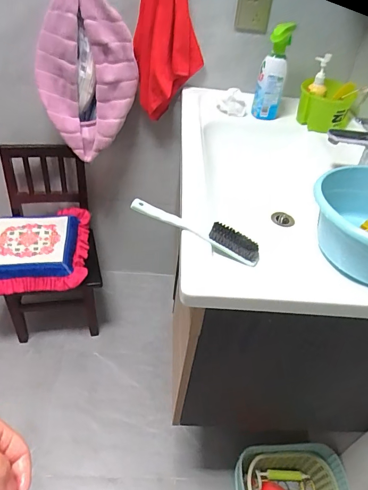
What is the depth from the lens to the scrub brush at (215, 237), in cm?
63.0
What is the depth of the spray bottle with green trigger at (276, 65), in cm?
101.7
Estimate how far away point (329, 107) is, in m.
1.030
